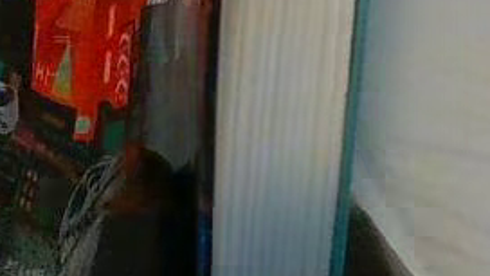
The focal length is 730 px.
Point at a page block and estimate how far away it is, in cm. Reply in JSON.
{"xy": [280, 139], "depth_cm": 6.3}
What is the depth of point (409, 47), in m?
0.192
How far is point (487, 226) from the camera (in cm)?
16.7
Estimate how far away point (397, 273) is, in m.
0.067
